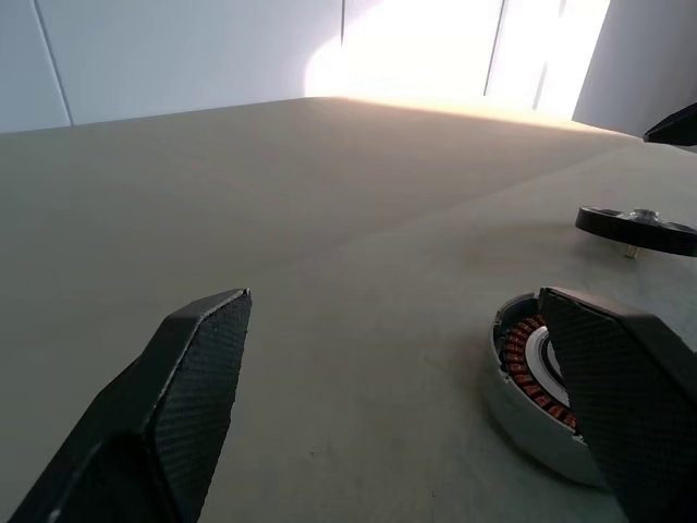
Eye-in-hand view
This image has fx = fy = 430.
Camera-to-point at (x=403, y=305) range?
21.1 centimeters
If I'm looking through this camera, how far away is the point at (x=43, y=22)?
41.5 centimeters
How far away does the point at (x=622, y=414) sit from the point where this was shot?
7.1 centimeters
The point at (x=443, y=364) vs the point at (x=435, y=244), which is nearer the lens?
The point at (x=443, y=364)
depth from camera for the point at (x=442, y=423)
15.8 centimeters
